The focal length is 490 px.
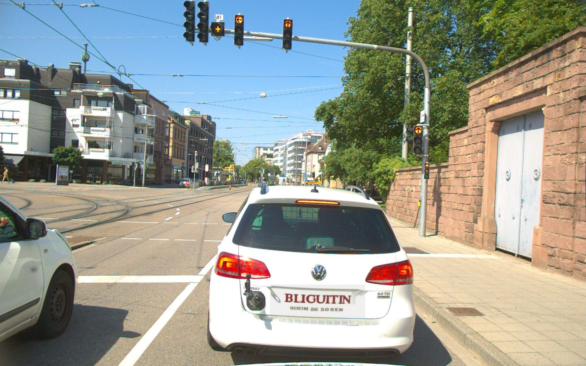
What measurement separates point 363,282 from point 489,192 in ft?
29.5

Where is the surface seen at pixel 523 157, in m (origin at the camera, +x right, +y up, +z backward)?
(4.77, 0.46, -10.40)

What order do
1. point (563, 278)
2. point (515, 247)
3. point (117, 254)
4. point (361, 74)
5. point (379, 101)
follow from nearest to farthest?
point (563, 278), point (117, 254), point (515, 247), point (379, 101), point (361, 74)

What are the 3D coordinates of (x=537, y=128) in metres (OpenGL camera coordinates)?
(4.83, 0.99, -9.91)

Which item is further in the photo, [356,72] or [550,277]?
[356,72]

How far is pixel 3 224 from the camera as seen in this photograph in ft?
13.4

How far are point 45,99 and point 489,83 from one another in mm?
68768

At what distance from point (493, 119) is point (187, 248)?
753cm

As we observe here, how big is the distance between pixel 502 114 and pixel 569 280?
449 cm

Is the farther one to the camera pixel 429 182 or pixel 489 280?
pixel 429 182

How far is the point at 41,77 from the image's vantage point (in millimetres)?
69985

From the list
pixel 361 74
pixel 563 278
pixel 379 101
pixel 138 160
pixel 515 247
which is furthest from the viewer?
pixel 138 160

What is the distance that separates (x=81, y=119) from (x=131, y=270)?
67.1 metres

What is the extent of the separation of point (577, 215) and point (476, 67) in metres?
17.1

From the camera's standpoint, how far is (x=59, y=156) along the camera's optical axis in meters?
63.9

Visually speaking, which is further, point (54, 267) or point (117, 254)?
point (117, 254)

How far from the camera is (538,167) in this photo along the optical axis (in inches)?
384

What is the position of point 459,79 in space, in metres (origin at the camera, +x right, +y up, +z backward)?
(8.03, 4.78, -24.47)

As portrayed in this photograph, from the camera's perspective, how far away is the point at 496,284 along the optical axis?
7.17m

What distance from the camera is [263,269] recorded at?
3596mm

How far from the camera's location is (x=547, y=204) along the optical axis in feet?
29.0

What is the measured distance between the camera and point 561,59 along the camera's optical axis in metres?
8.56

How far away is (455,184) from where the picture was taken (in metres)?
13.8
